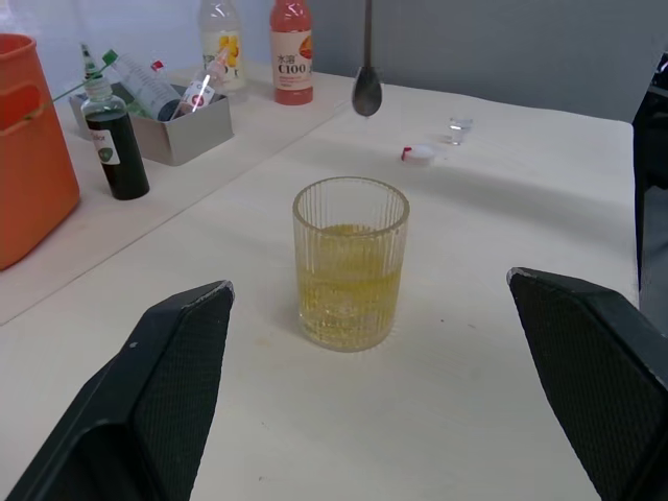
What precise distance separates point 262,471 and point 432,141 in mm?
443

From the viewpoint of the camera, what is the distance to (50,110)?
0.36 m

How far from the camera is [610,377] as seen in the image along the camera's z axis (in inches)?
2.58

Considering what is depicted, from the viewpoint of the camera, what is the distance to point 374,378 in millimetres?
258

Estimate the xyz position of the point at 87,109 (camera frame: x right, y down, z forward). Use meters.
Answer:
(-0.223, -0.126, 0.374)

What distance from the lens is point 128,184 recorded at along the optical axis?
41.4 cm

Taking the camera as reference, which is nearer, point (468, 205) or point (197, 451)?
point (197, 451)

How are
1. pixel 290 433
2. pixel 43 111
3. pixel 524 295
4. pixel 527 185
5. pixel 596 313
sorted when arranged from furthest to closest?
1. pixel 527 185
2. pixel 43 111
3. pixel 290 433
4. pixel 524 295
5. pixel 596 313

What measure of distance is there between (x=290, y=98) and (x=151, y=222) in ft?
1.10

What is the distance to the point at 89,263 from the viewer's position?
34.8 cm

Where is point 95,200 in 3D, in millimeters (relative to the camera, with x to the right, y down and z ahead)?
(-246, -48, 427)

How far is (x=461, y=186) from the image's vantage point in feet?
1.46

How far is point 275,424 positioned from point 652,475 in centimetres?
20.4

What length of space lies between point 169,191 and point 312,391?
28.9 centimetres

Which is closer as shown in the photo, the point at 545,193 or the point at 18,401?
the point at 18,401

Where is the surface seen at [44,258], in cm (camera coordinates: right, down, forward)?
(-25.0, 1.0, 35.5)

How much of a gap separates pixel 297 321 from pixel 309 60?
1.561 ft

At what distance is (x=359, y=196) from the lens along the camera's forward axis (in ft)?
0.90

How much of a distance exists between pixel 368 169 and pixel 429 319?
0.23 m

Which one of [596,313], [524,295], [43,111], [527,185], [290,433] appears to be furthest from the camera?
[527,185]

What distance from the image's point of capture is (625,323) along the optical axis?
6.7cm

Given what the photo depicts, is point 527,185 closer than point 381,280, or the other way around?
point 381,280

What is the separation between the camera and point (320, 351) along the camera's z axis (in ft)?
0.90
